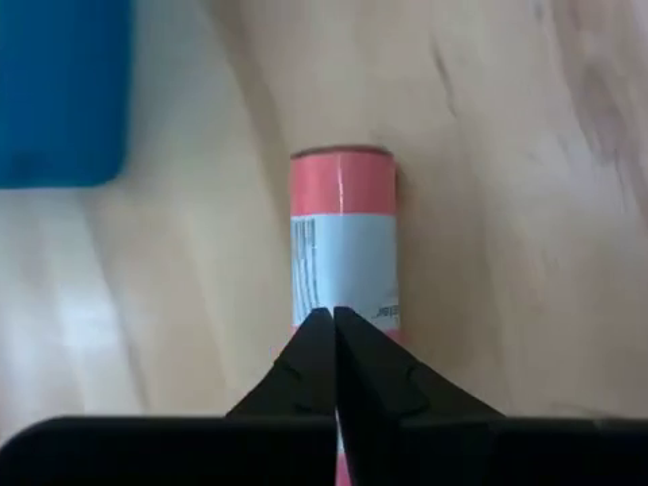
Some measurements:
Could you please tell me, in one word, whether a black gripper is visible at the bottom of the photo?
Yes
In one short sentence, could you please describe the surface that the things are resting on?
They are resting on a light-coloured, wood-grained surface.
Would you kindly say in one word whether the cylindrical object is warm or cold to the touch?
Unknown
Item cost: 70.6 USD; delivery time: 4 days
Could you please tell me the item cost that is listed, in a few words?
70.6 USD
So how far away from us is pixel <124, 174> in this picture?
196 mm.
